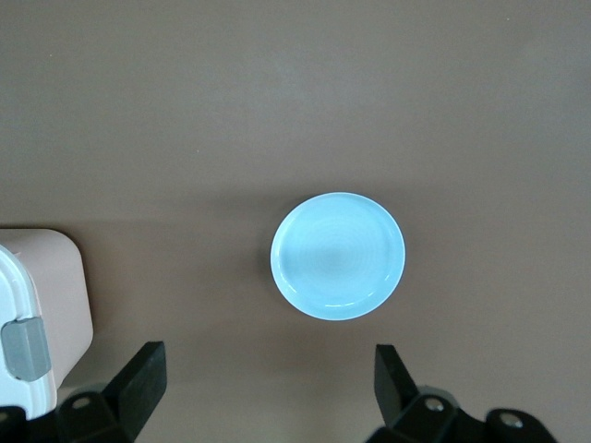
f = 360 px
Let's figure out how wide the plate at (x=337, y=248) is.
Roughly 18.5 cm.
